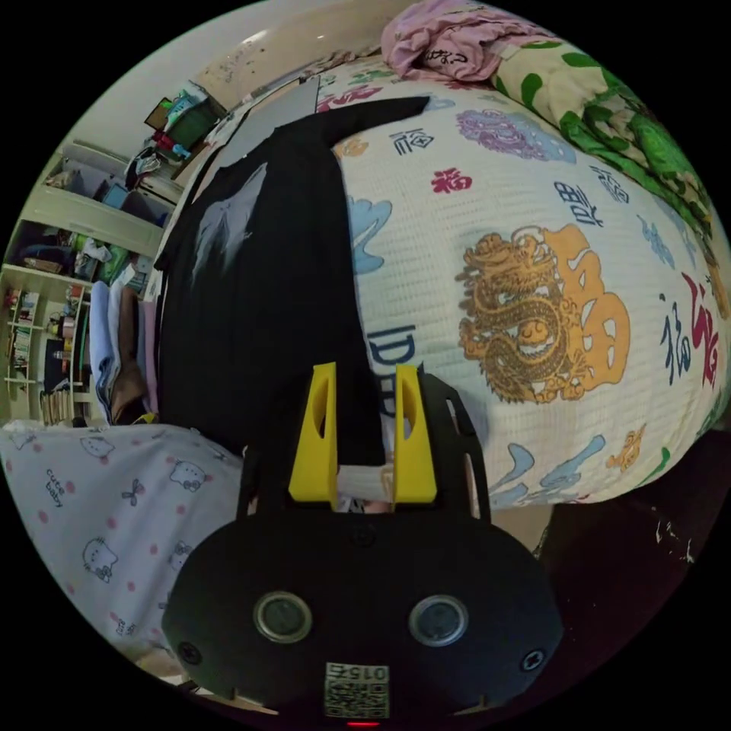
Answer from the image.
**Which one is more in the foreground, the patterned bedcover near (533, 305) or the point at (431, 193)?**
The nearer one is the patterned bedcover near (533, 305).

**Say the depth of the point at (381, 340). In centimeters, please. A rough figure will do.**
Close to 32 cm.

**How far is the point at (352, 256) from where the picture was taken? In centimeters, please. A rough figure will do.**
Maybe 33 cm.

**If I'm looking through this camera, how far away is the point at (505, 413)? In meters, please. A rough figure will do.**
I'd estimate 0.26 m.

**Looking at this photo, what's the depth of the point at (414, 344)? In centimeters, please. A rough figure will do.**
About 31 cm.

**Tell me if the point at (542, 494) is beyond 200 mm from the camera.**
Yep.

